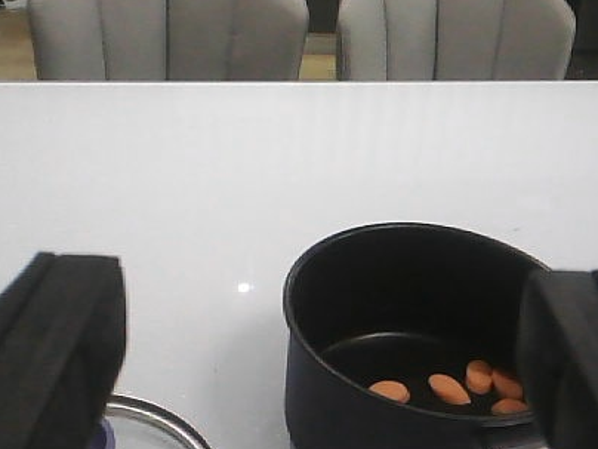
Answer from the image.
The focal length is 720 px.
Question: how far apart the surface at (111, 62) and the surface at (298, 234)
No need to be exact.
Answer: Approximately 83 cm

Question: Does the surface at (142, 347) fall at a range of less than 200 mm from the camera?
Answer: No

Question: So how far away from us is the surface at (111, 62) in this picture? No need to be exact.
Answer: Approximately 131 cm

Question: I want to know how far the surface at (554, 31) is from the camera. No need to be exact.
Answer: Approximately 134 cm

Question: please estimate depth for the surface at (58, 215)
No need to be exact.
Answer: Approximately 62 cm

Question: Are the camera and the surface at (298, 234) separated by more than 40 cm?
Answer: Yes

